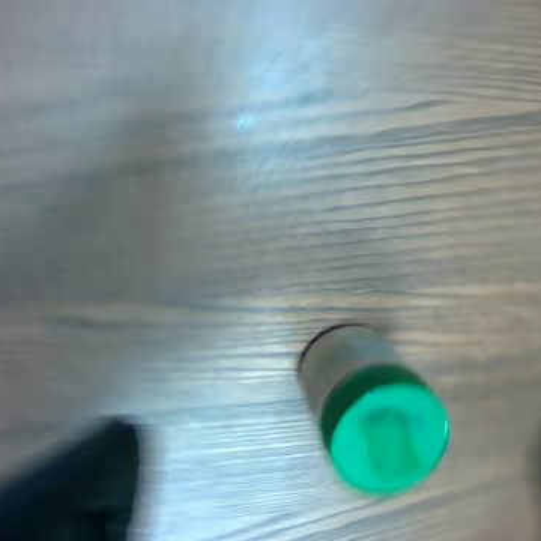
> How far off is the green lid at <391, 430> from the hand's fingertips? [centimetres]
Estimated at 16.2 cm.
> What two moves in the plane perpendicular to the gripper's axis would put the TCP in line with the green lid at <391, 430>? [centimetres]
Go 2.9 cm to the right and 10.9 cm down.
